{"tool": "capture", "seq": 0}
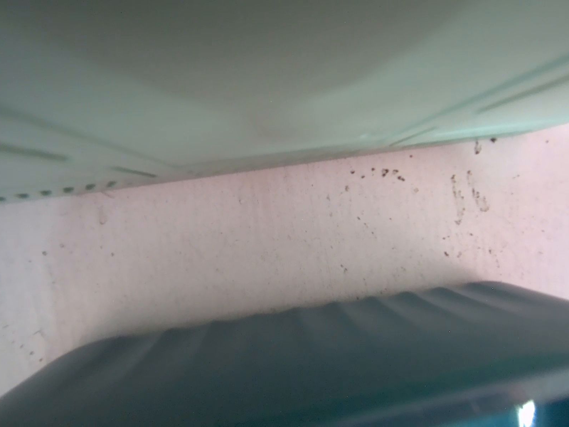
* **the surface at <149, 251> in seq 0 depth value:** 9 centimetres.
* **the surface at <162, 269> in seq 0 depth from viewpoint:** 9 centimetres.
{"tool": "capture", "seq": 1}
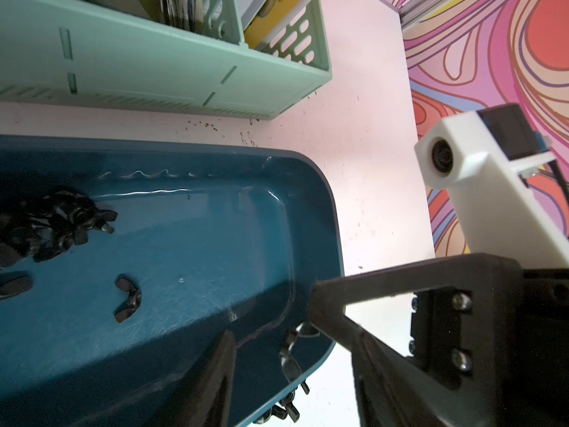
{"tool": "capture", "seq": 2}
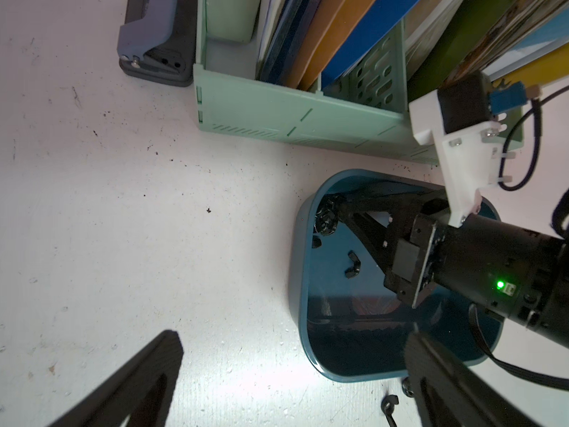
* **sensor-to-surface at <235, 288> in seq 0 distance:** 10 centimetres.
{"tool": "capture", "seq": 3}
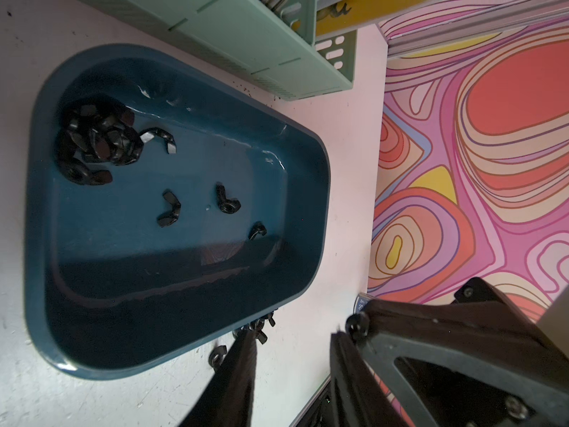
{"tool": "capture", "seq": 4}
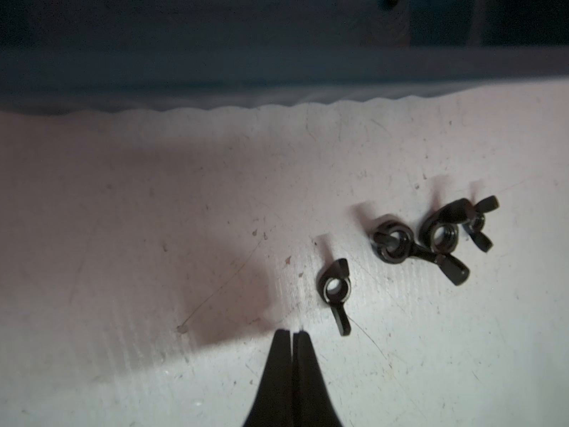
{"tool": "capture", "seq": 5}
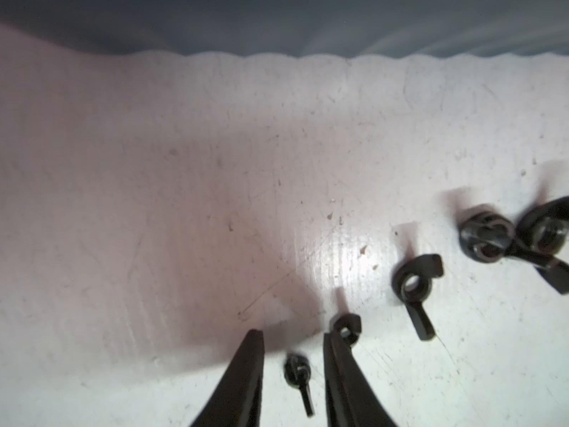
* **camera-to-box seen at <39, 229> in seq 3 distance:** 10 centimetres.
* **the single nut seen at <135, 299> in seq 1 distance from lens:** 17 centimetres.
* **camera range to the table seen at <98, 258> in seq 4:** 10 centimetres.
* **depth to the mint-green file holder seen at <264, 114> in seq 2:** 19 centimetres.
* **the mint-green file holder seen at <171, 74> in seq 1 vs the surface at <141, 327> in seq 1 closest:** The mint-green file holder seen at <171, 74> in seq 1.
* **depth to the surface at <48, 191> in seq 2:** 19 centimetres.
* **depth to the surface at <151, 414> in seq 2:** 8 centimetres.
